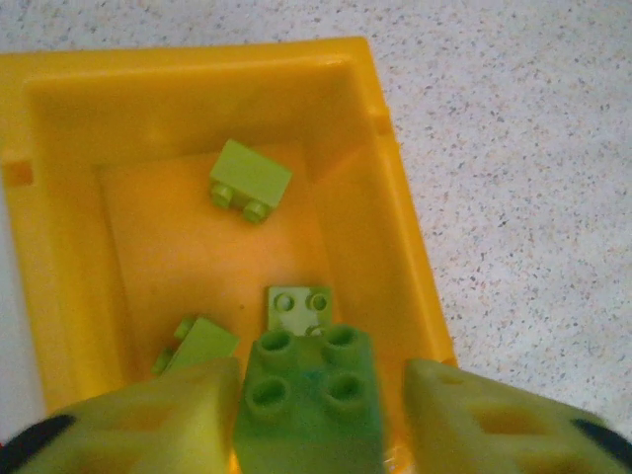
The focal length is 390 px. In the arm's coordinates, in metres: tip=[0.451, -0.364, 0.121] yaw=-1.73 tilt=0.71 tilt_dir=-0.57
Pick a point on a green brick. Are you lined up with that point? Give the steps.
Green brick: at (306, 390)
Going straight down, the gripper lands at: (321, 377)
Error right in the picture ≈ -0.007 m
Error up in the picture ≈ 0.000 m
Picture right, in the arm's axes = (cos(yaw), sin(yaw)) = (cos(-1.73), sin(-1.73)) = (-0.159, -0.987)
Picture up, in the arm's axes = (-sin(yaw), cos(yaw)) = (0.987, -0.159)
Move = error right · picture right + error up · picture up = -0.007 · (-0.159, -0.987) + 0.000 · (0.987, -0.159) = (0.001, 0.007) m
Goal = tip + move = (0.451, -0.364) + (0.001, 0.007) = (0.452, -0.357) m
Length of the move = √(0.001² + 0.007²) = 0.007 m
Lined up (within 0.02 m)? 0.007 < 0.02, so yes
